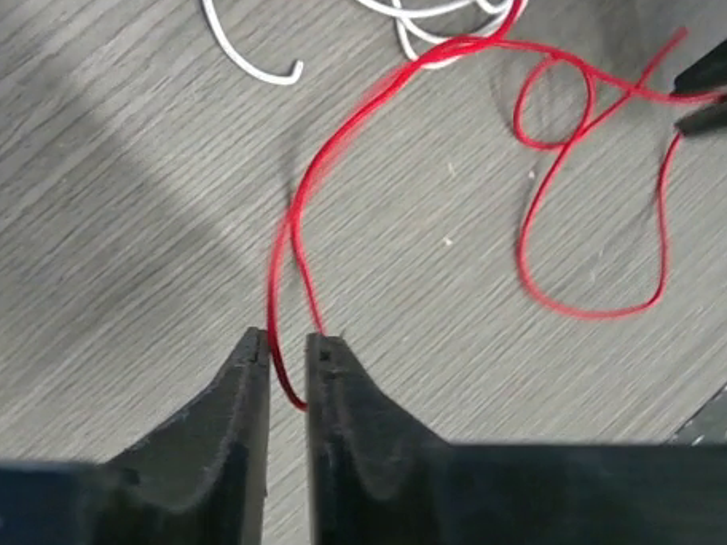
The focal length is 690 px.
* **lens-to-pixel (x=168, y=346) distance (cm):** 18
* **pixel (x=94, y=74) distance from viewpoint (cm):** 14
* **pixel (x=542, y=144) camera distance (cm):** 21
